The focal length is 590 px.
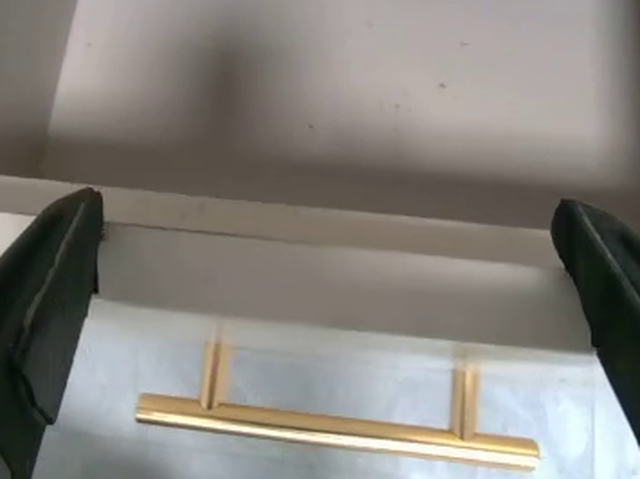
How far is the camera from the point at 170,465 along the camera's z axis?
1.995 feet

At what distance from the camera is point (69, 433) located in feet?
1.995

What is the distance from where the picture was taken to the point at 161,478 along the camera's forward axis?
60.6 cm

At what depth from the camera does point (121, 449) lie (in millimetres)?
608
